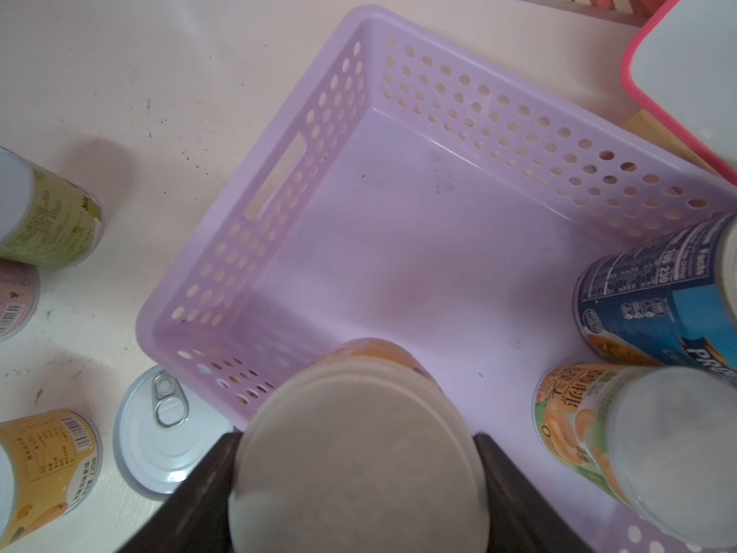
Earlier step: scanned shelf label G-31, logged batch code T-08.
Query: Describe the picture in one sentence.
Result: A gripper holds a white-lidded container over a light purple plastic basket with two cans in it, while more cans and a pull-tab tin sit on the pale surface to the left.
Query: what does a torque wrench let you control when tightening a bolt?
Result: The tightening torque applied
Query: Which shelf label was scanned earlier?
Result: The shelf label scanned was G-31.
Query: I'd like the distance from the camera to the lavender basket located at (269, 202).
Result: ~22.9cm
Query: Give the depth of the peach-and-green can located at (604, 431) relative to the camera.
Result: ~16.3cm
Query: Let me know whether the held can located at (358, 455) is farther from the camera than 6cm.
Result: yes
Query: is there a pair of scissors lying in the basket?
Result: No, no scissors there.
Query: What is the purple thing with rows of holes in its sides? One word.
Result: Basket
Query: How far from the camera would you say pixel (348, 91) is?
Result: ~24.4cm
